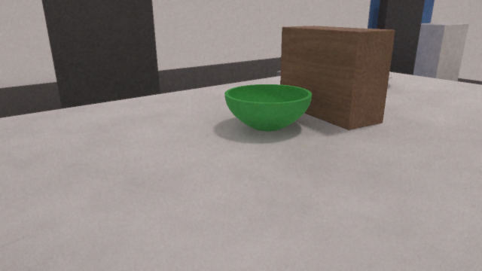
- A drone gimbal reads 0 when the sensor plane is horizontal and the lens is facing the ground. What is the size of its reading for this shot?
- 70°
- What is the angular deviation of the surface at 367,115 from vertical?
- 0°
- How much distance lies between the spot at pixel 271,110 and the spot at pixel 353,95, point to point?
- 8.9 centimetres
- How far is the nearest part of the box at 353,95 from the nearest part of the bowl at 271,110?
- 2.0 centimetres
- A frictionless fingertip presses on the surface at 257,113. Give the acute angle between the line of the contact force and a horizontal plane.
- 20°
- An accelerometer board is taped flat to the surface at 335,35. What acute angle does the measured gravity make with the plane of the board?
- 1°
